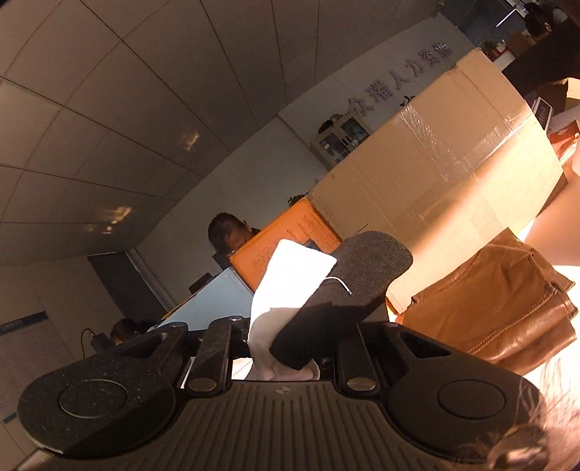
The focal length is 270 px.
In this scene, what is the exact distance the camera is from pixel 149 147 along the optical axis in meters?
2.571

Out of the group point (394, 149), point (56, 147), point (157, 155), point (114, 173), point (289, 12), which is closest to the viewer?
point (394, 149)

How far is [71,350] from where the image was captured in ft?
6.667

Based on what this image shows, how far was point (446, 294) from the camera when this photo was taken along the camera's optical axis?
1.073 ft

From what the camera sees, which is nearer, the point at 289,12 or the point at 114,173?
the point at 289,12

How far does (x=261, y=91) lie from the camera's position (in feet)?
10.407

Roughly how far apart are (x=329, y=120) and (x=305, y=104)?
56.7 centimetres

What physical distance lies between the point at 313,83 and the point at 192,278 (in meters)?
3.801

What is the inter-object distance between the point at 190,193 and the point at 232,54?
2.594m

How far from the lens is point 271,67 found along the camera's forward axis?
279.0 centimetres

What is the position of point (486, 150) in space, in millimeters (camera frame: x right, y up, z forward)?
(321, 141, 312)

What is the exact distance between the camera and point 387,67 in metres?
3.766

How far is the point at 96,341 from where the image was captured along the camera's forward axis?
22.45 inches

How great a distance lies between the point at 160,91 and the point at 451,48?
5.374 metres

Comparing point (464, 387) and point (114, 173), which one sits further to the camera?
point (114, 173)

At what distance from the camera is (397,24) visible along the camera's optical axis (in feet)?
10.830

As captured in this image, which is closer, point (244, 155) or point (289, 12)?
point (289, 12)

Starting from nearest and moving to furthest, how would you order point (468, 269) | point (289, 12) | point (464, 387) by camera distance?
1. point (464, 387)
2. point (468, 269)
3. point (289, 12)

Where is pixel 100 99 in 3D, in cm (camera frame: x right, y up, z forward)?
(-137.5, 108.3, 151.7)

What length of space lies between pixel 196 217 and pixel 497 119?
4.352 meters

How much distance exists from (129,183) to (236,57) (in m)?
1.880

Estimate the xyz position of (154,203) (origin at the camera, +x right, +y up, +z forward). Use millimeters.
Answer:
(-1895, 572, 3747)

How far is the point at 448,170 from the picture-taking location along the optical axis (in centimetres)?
34.7
